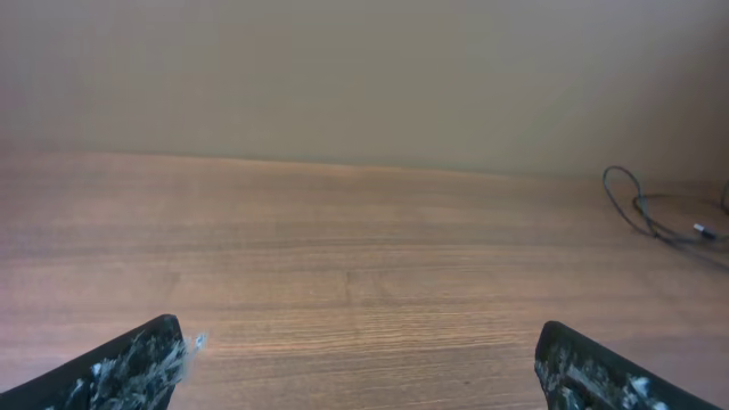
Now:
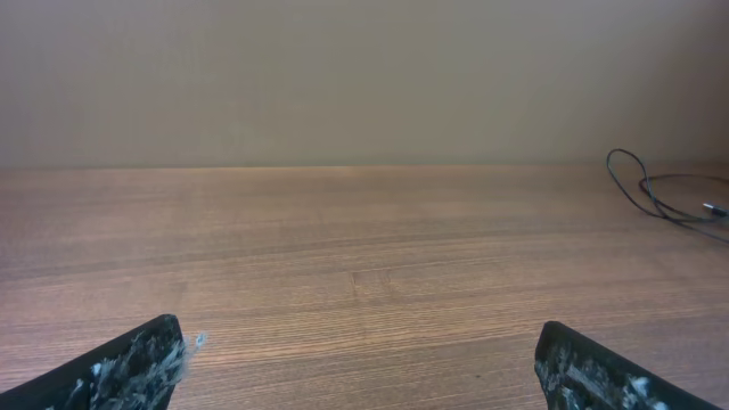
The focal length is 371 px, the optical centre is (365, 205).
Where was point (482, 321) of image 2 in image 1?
[473, 328]
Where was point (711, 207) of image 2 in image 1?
[701, 229]
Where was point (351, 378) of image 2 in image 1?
[340, 378]
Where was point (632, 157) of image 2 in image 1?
[627, 175]
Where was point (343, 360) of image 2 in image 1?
[333, 359]
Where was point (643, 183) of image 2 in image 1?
[636, 201]
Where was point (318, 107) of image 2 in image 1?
[321, 105]
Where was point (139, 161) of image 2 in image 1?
[137, 147]
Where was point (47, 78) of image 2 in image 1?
[48, 57]
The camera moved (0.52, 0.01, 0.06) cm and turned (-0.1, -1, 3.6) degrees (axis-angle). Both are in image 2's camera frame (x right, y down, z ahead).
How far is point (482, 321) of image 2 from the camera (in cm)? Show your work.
Match in image 1: (473, 328)
Lens distortion: small
Corrected for the turn = (473, 328) rotated by (0.1, 1, -3.6) degrees = (488, 321)
Shift in x = 488 - 482 = 6 px, too small to triangulate
Depth by eye ≈ 34.2 cm
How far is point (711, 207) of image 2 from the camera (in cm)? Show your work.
Match in image 1: (701, 229)
Lens distortion: small
Corrected for the turn = (701, 229) rotated by (0.1, 1, -3.6) degrees = (714, 207)
Shift in x = 714 - 711 = 3 px, too small to triangulate
Depth by eye ≈ 58.1 cm
